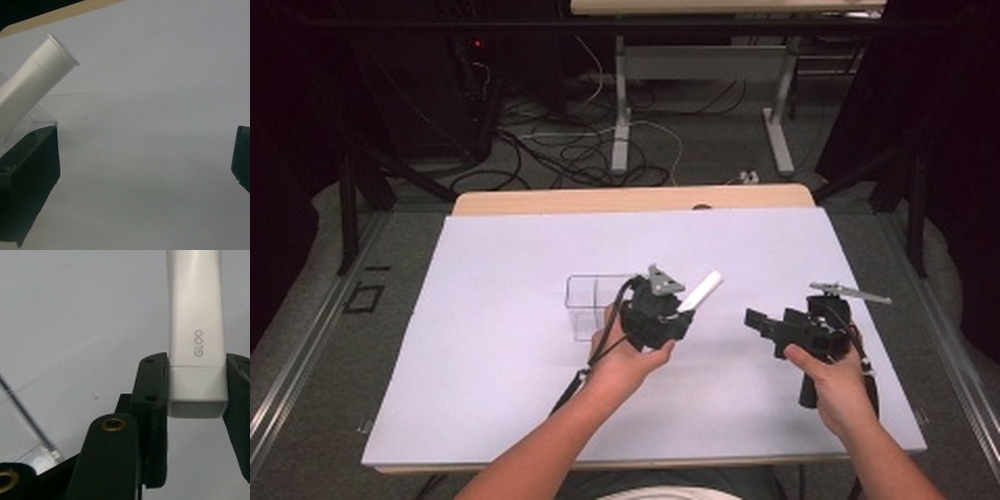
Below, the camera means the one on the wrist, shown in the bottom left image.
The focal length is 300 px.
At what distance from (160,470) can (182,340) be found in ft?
0.133

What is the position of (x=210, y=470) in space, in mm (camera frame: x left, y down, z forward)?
(-55, 62, 186)

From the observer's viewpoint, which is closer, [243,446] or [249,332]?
[243,446]

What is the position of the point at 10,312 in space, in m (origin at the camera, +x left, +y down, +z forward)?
(0.093, -0.052, 0.269)

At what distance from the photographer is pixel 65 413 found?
0.708 feet

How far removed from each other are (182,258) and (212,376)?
46 millimetres

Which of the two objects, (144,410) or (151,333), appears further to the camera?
(151,333)

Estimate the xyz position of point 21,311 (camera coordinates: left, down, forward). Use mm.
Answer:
(85, -53, 270)

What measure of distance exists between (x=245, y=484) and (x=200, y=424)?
0.048 metres

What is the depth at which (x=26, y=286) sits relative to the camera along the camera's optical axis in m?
0.285

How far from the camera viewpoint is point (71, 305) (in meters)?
0.270

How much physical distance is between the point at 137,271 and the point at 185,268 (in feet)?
0.644

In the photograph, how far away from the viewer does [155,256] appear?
301 mm

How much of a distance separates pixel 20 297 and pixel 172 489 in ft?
0.674

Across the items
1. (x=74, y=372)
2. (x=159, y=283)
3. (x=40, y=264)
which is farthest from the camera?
(x=40, y=264)

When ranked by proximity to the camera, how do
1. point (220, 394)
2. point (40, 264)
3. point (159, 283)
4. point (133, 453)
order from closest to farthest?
point (133, 453)
point (220, 394)
point (159, 283)
point (40, 264)

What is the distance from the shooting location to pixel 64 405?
0.219m

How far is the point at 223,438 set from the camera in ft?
0.644

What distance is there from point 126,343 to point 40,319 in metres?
0.075

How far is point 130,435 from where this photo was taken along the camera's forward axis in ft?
0.222

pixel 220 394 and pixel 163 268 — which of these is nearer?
pixel 220 394

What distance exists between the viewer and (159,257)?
300mm

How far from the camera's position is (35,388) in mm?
228
